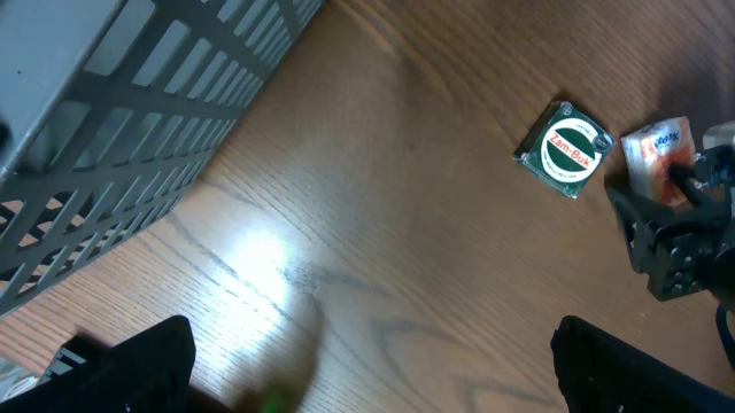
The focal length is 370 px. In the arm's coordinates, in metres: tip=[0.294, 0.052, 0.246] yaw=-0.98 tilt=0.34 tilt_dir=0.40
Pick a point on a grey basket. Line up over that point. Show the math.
Grey basket: at (126, 101)
Spot straight below the gripper: (350, 209)
Gap right in the picture ≈ -0.084 m
Gap up in the picture ≈ 0.066 m
Picture right, in the arm's axes = (cos(yaw), sin(yaw)) = (cos(-0.98), sin(-0.98)) = (0.557, -0.830)
Picture up, in the arm's axes = (-sin(yaw), cos(yaw)) = (0.830, 0.557)
Move = gap right × picture right + gap up × picture up = -0.084 × (0.557, -0.830) + 0.066 × (0.830, 0.557) = (0.008, 0.106) m
Target = tip + move = (0.294, 0.052) + (0.008, 0.106) = (0.302, 0.158) m
Distance to move = √(0.008² + 0.106²) = 0.106 m
Lined up before moving (within 0.02 m)? 0.106 ≥ 0.02, so no
